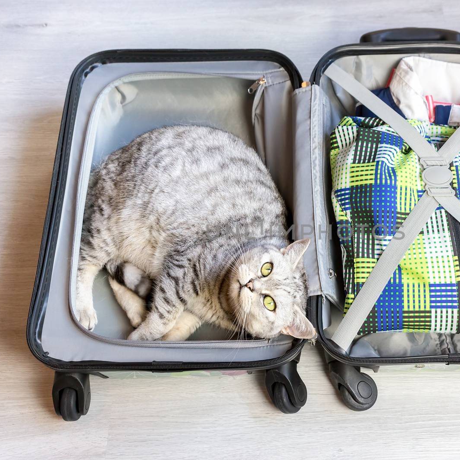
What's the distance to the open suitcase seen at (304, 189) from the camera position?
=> 76.4 cm
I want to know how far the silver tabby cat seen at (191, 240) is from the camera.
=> 75.0 cm
